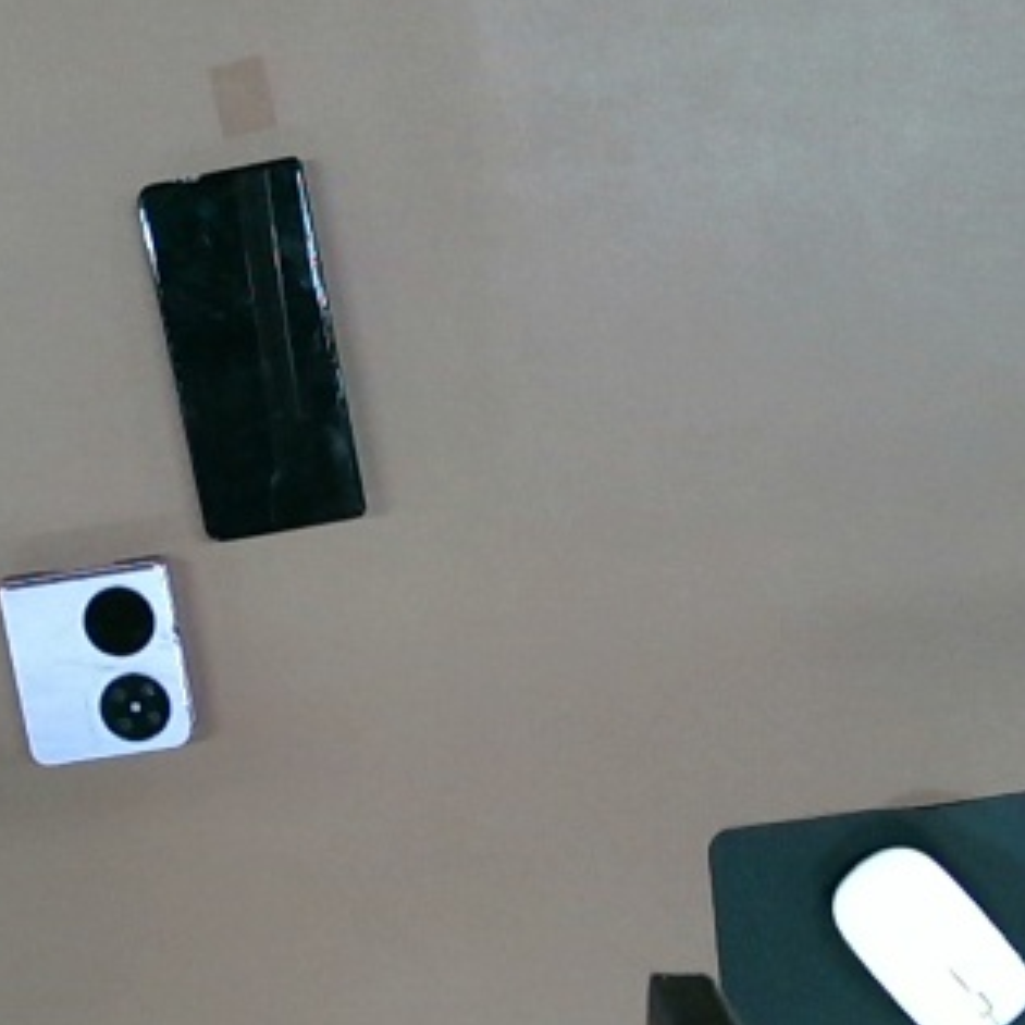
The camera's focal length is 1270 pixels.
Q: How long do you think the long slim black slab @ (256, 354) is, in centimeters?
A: Maybe 15.6 centimeters.
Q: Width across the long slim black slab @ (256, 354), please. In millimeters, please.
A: About 72 millimeters across.
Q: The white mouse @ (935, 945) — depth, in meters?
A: Somewhere near 0.585 meters.
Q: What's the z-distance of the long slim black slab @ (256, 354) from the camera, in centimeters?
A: That's 54.6 centimeters.
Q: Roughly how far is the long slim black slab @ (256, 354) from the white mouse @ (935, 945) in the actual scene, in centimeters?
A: Around 41.4 centimeters.
